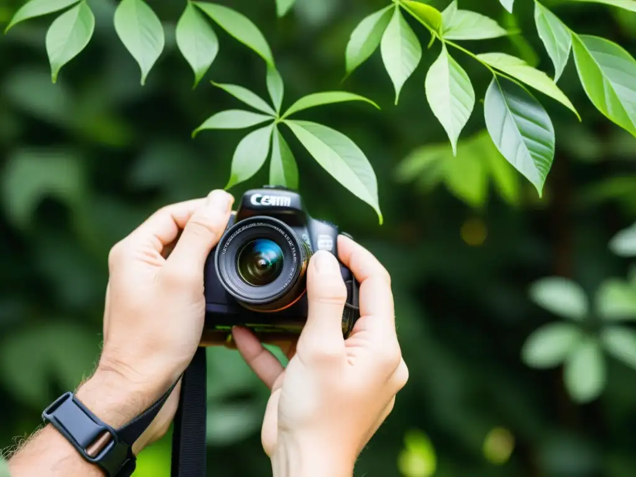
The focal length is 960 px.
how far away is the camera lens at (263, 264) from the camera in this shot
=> 0.659 meters.
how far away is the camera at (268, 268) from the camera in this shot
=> 0.658 meters.
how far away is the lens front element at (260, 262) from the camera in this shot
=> 0.659 meters.
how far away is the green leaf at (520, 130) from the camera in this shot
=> 0.557 meters.
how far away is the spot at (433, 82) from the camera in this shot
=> 0.548 meters.
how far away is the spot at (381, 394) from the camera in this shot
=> 0.608 meters.
